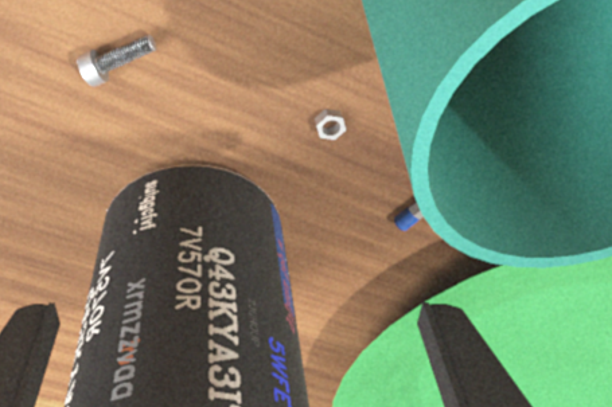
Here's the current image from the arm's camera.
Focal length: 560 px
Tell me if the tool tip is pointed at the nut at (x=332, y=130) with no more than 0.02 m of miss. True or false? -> false
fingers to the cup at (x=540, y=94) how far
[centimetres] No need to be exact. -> 10 cm
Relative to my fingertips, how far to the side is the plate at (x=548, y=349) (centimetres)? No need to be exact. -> right by 16 cm
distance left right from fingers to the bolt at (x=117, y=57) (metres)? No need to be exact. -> left by 0.04 m
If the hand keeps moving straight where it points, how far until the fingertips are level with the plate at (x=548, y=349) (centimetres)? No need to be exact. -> 9 cm
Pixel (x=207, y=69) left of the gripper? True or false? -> true
